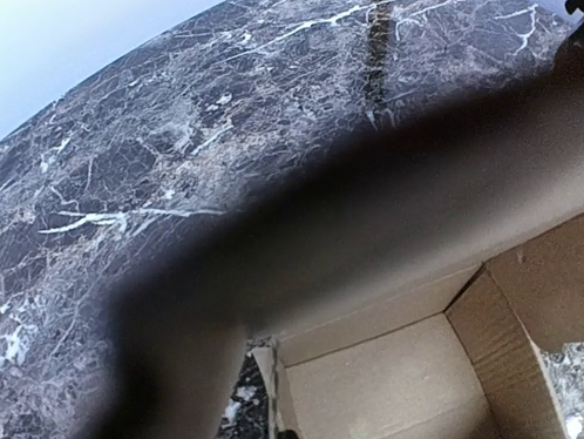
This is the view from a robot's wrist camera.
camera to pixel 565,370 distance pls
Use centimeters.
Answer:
I'd estimate 19.4 cm.
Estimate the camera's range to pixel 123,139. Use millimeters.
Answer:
Looks like 326 mm.
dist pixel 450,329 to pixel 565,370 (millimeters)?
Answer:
It comes to 85 mm.
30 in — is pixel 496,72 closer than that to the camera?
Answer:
Yep
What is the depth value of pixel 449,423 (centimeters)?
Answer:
That's 18.2 cm.
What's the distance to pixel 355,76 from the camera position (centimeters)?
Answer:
It's 35.1 cm away.
